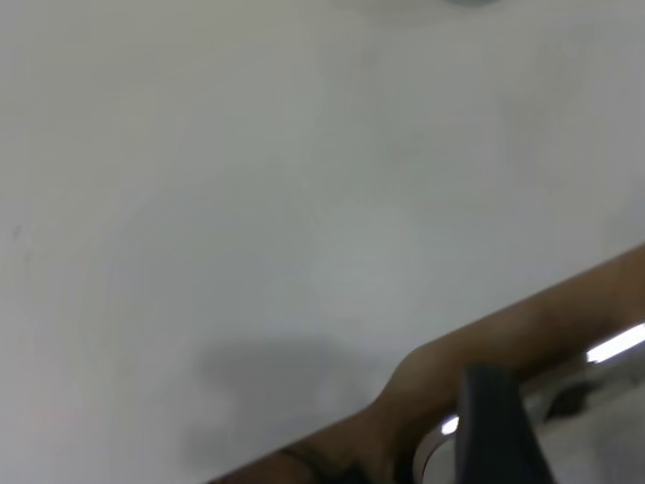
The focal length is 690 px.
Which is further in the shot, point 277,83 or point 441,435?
point 277,83

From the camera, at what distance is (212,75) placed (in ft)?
1.85

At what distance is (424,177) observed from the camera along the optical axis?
0.56m

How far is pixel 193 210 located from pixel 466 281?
0.733 feet

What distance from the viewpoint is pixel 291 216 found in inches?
21.82

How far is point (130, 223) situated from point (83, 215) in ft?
0.12

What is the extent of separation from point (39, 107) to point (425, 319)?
34.7 centimetres

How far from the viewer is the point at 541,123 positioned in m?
0.56

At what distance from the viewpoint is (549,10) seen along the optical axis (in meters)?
0.57

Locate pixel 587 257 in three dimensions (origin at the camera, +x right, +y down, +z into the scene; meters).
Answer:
(0.212, 0.012, 0.552)

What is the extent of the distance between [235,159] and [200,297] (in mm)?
113

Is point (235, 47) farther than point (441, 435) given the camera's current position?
Yes

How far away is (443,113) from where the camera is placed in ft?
1.85

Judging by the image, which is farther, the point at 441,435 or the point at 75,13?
the point at 75,13

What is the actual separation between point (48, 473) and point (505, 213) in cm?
40.6

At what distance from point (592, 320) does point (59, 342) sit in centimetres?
41.5

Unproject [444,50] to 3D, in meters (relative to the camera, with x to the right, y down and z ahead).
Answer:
(0.099, -0.156, 0.568)

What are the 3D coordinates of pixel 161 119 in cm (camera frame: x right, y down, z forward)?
(-12.7, -9.7, 56.1)

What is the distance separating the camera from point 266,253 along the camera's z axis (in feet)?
1.81

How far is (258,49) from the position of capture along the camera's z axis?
56.7cm

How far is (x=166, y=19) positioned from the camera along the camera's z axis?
0.57 metres
